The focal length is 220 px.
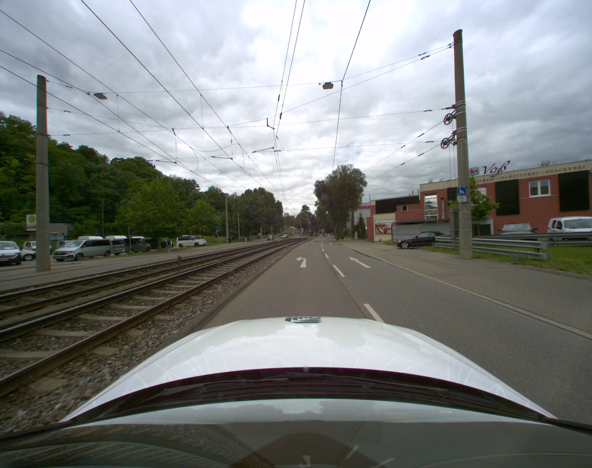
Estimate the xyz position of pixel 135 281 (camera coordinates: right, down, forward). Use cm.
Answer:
(-587, 170, 789)

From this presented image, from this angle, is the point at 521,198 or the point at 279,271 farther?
the point at 521,198

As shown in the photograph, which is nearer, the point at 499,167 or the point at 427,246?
the point at 427,246

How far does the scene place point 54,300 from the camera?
18.2 feet

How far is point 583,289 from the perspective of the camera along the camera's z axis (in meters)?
5.21

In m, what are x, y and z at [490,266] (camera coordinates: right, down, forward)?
(7.24, 1.27, 8.45)

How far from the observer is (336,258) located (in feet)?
44.7

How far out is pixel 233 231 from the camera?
170 ft

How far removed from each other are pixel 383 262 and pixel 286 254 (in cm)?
705

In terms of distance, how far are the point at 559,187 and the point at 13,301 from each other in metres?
35.1

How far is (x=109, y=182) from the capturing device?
71360 mm

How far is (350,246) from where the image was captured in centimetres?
2589

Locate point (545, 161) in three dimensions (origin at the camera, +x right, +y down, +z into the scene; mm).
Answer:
(24036, -6866, 21691)

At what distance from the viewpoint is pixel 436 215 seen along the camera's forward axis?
26413 millimetres

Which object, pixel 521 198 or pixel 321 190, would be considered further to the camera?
pixel 321 190

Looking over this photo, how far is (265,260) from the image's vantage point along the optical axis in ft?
42.9

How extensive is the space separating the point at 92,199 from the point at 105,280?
8282 centimetres

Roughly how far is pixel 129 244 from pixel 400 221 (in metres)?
30.9

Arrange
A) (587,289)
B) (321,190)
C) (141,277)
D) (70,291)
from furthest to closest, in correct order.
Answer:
(321,190), (141,277), (70,291), (587,289)

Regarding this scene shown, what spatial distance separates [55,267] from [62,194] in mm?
71247

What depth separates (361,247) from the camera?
75.3 feet

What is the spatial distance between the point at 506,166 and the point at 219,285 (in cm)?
2937

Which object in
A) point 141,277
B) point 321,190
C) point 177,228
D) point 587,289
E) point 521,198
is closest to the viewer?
point 587,289
